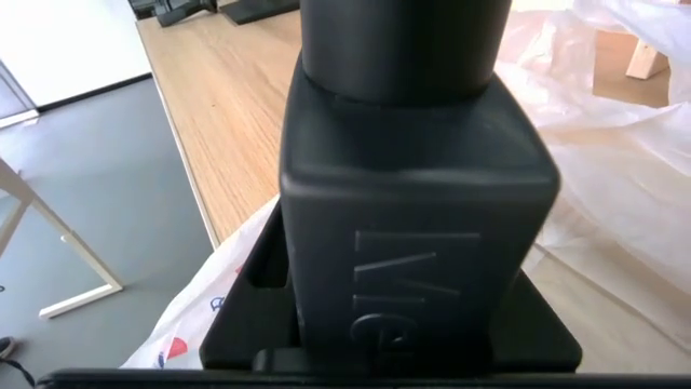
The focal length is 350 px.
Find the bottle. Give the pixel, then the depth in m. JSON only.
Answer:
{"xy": [417, 226], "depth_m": 0.051}

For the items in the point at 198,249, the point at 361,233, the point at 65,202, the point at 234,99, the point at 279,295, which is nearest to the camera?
the point at 361,233

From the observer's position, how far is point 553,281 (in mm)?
201

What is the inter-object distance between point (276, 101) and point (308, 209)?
408 millimetres

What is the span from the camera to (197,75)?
53.8 cm

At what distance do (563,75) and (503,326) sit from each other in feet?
0.676

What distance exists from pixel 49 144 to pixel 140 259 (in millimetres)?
1761

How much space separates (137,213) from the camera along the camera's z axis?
1.767 meters

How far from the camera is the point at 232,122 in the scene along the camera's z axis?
404mm

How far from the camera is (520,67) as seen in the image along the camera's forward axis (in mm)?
226

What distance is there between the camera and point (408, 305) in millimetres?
64

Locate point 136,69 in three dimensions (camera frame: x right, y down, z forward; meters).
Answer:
(-1.957, -1.174, 3.302)

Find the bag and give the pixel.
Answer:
(606, 119)

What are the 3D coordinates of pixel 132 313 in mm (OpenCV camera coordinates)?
(-791, 445, 1309)

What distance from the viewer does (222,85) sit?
492 mm

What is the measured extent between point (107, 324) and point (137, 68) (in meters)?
2.818

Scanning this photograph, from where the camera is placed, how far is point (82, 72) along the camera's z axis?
3.106 m

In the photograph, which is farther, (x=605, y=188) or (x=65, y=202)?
(x=65, y=202)

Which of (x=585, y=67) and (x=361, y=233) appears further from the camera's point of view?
(x=585, y=67)
